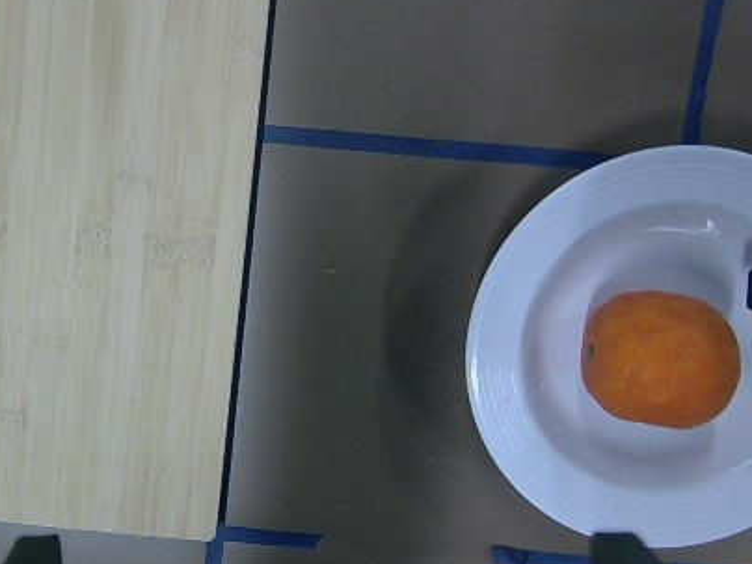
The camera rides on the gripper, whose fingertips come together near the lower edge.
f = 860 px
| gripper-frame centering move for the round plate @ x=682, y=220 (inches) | 8.8 right / 1.5 up |
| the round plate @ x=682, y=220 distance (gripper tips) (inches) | 15.2 |
